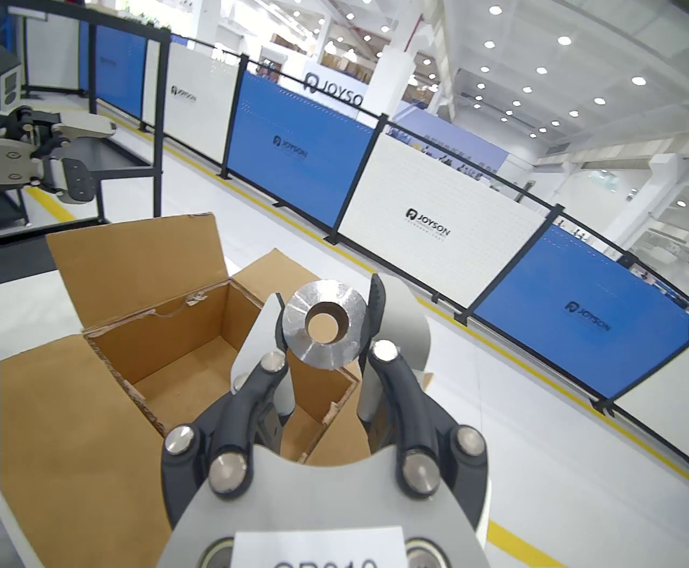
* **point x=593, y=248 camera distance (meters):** 1.8
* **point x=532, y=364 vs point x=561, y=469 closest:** point x=561, y=469
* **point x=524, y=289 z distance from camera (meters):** 2.1
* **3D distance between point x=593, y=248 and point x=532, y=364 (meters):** 1.1
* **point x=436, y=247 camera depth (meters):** 2.3
